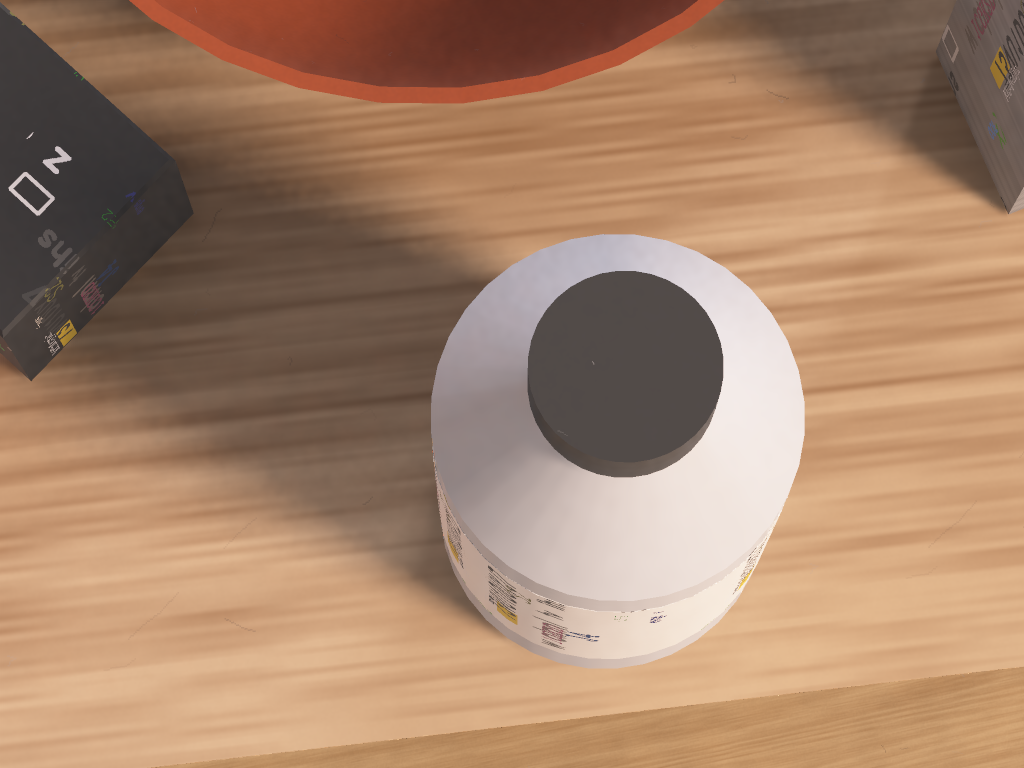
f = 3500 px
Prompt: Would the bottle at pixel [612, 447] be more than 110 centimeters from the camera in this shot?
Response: No.

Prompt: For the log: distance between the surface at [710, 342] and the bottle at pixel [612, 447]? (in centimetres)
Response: Around 2.2 centimeters.

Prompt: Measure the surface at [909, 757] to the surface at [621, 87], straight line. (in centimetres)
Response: Around 75.0 centimeters.

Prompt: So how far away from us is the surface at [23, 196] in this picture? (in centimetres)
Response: Around 62.9 centimeters.

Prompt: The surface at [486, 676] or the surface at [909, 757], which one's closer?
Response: The surface at [486, 676].

